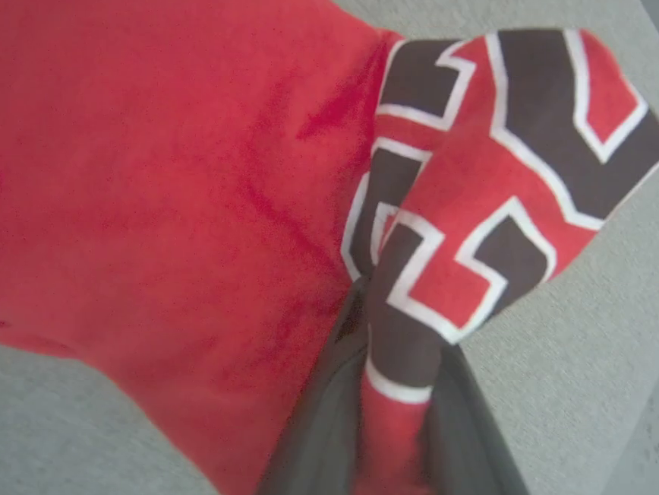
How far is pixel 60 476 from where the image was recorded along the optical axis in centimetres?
13.3

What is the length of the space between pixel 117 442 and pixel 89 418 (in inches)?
0.50

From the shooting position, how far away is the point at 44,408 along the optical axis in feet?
0.43

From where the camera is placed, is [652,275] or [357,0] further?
[652,275]

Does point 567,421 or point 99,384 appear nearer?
point 99,384

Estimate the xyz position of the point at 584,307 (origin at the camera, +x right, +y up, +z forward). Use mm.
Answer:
(152, -36, 206)

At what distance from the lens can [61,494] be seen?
5.24 inches

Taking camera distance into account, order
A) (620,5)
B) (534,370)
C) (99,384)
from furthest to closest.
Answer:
(620,5), (534,370), (99,384)

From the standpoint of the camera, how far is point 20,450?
0.425 ft

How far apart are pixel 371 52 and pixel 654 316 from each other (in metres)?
0.26

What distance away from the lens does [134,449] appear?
138mm

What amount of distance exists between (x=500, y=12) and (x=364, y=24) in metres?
0.09

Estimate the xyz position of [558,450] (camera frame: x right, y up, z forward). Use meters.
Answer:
(0.136, -0.121, 0.204)

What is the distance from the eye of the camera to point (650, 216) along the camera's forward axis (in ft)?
0.75

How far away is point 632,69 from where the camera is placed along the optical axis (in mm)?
222

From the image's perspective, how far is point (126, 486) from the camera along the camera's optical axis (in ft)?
0.45

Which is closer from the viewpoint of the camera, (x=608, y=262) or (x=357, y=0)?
(x=357, y=0)

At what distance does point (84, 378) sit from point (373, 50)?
0.511ft

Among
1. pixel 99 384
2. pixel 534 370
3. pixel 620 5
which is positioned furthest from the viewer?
pixel 620 5

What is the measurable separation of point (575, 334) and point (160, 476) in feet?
0.72

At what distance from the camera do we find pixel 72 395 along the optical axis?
13.2 cm

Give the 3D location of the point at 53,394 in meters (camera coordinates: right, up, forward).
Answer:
(-0.090, -0.048, 0.131)

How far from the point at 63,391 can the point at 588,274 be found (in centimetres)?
25.5
